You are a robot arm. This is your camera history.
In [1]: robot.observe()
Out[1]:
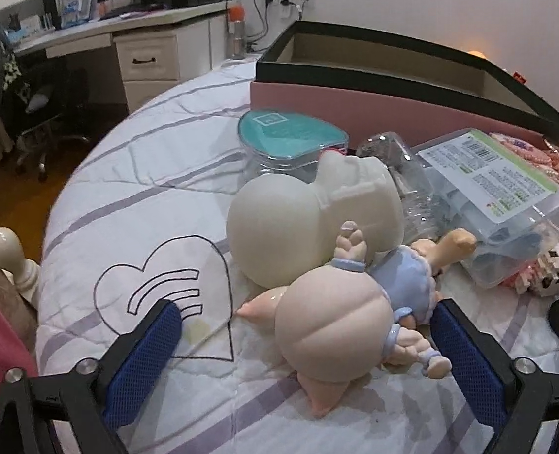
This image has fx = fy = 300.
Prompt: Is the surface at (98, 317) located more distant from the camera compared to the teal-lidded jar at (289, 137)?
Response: nope

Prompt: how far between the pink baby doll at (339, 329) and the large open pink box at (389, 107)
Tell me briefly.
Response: It's about 15.0cm.

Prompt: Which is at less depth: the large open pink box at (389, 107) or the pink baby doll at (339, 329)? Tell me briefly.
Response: It's the pink baby doll.

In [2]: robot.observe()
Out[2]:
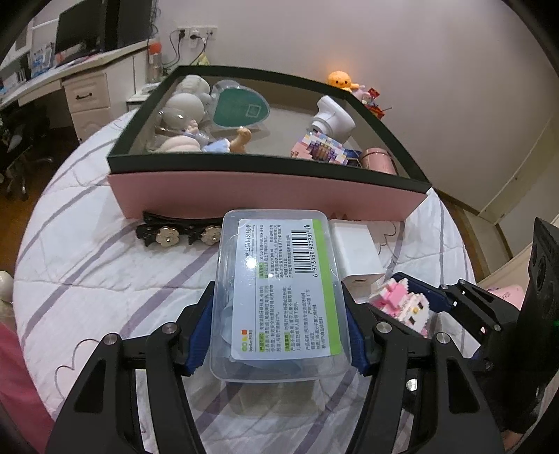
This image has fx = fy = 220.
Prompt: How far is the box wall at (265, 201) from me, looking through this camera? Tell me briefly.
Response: I'd say 15.3cm.

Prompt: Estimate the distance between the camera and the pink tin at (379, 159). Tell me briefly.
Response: Maybe 19.2cm.

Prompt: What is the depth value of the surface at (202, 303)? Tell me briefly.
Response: 8.8cm, roughly.

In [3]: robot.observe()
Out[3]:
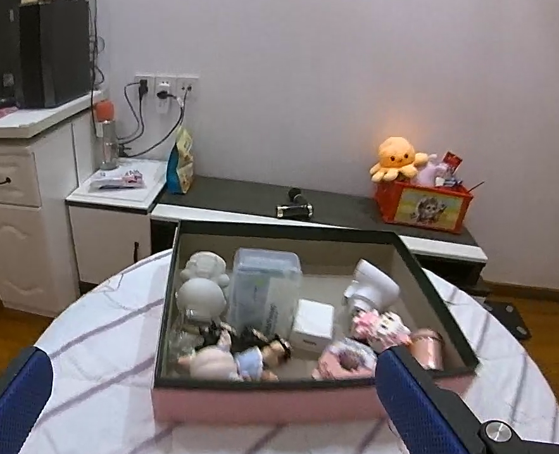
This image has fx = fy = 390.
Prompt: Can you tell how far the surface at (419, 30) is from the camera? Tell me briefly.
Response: Around 123.7cm.

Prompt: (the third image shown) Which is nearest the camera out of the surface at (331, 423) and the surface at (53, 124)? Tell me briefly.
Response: The nearer one is the surface at (331, 423).

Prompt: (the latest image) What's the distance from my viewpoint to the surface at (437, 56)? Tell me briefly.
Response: 128.2cm or so.

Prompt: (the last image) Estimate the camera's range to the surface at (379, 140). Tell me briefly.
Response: The surface at (379, 140) sits about 143.9cm away.

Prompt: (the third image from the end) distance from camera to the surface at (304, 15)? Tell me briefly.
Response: I'd estimate 112.8cm.

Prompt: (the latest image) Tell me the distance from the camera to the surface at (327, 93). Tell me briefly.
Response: Approximately 136.1cm.

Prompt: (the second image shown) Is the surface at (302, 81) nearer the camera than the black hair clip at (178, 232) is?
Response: nope

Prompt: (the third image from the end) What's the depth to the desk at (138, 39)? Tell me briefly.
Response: I'd estimate 86.9cm.

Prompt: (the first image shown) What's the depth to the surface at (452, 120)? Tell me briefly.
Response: Somewhere near 17.0cm.

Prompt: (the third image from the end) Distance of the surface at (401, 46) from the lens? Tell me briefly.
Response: Depth: 32.4cm.

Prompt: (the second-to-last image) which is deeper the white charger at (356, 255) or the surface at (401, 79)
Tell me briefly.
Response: My answer is the surface at (401, 79).

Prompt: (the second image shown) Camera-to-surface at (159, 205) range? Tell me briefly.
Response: Approximately 13.7cm.

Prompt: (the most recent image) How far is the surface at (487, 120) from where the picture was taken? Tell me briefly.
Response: The surface at (487, 120) sits about 138.2cm away.

